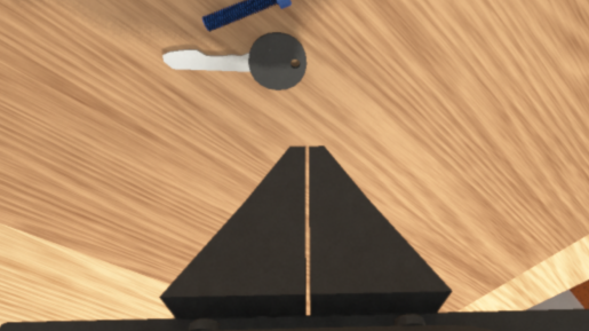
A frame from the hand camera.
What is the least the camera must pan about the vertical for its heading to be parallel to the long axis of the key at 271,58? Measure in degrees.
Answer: 86°.
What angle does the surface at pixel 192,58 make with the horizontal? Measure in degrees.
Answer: 0°.
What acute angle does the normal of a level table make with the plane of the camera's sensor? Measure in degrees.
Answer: 53°.
